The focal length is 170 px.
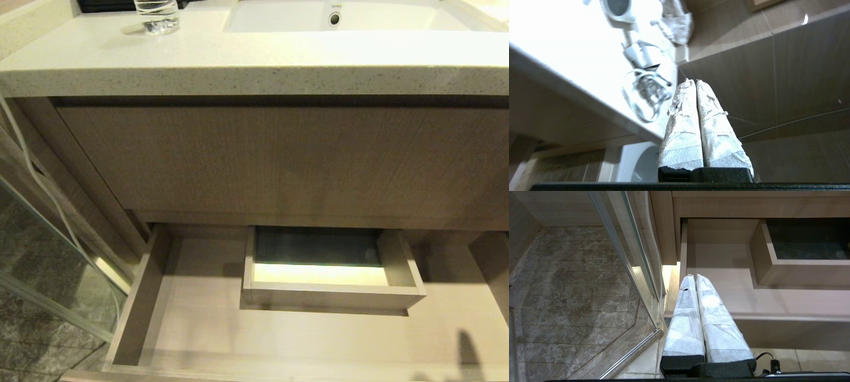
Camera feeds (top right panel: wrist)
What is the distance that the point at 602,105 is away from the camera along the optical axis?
0.915ft

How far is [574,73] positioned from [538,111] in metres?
0.151

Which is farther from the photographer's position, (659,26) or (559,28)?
(659,26)

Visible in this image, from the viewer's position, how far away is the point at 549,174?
0.594 m

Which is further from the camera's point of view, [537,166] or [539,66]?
[537,166]

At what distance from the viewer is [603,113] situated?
30.1cm

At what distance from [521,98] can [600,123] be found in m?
0.136

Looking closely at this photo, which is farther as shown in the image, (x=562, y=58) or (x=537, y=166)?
(x=537, y=166)

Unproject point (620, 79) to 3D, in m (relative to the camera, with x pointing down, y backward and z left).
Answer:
(-0.031, -0.321, 0.111)

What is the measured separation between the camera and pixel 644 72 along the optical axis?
38.2 centimetres

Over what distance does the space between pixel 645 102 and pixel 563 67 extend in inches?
7.19

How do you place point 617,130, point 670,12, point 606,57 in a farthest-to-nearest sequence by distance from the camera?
point 670,12, point 617,130, point 606,57

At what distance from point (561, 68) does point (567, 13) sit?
0.091 meters

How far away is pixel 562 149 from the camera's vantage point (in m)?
0.535

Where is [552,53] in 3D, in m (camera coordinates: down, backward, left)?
(-0.053, -0.214, 0.160)

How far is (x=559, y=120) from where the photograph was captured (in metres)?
0.349

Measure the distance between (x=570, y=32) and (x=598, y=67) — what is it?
0.062 metres

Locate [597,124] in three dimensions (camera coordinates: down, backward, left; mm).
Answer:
(61, -365, 176)

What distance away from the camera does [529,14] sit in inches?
7.88

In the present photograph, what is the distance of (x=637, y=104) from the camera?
1.151 feet

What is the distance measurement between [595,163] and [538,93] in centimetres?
33.6

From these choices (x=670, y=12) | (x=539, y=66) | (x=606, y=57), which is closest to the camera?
(x=539, y=66)

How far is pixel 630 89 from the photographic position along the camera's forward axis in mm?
340
